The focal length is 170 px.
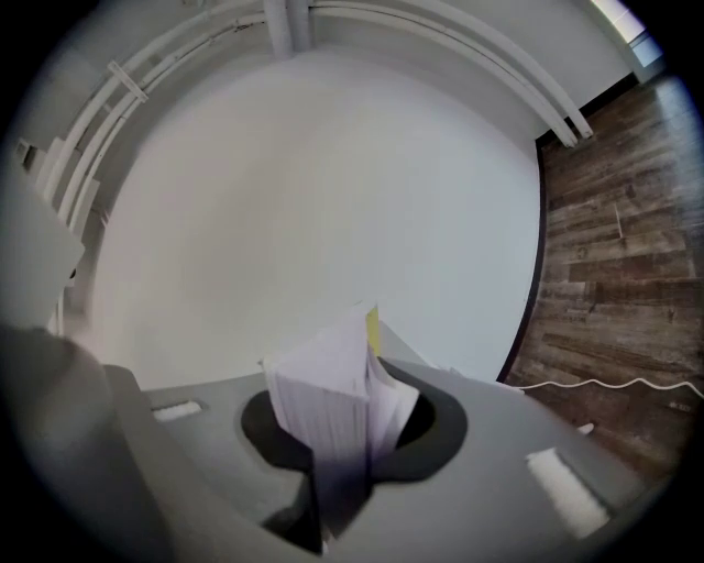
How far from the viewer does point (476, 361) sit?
587 mm

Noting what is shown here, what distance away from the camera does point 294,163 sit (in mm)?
492

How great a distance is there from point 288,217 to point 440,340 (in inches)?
26.81

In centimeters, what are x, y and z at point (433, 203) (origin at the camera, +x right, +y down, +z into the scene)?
(29.1, -27.5, 55.8)

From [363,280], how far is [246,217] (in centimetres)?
43.7

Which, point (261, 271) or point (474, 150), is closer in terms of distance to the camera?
point (261, 271)

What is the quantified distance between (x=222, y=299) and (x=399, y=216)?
65.6cm

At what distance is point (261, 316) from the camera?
47.7 centimetres

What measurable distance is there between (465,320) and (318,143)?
0.87 metres

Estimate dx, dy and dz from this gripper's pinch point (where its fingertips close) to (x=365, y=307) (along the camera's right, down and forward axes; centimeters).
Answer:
(3.8, 4.1, 41.0)

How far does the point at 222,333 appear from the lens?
1.495 feet

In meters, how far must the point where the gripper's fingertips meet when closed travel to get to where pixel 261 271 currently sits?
0.48

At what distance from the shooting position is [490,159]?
613mm

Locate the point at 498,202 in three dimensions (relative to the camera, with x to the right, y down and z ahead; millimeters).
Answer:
(677, -355, 606)

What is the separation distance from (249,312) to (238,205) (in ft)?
1.19

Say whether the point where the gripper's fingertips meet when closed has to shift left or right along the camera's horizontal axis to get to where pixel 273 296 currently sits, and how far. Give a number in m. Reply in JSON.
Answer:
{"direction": "left", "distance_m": 0.249}

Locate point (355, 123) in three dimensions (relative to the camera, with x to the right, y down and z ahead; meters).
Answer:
(-0.001, -0.614, 0.522)

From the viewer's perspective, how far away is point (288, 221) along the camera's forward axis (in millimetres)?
491

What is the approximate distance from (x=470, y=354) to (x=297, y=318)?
0.69 m

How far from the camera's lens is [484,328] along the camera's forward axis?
1.926 feet

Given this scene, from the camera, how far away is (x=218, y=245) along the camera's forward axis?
0.46 meters

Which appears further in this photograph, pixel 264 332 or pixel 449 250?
pixel 449 250

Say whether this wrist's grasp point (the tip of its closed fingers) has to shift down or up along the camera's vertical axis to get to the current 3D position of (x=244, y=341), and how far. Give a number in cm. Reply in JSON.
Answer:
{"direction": "down", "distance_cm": 15.7}

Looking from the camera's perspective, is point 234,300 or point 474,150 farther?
point 474,150

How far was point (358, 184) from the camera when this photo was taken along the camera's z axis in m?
0.52
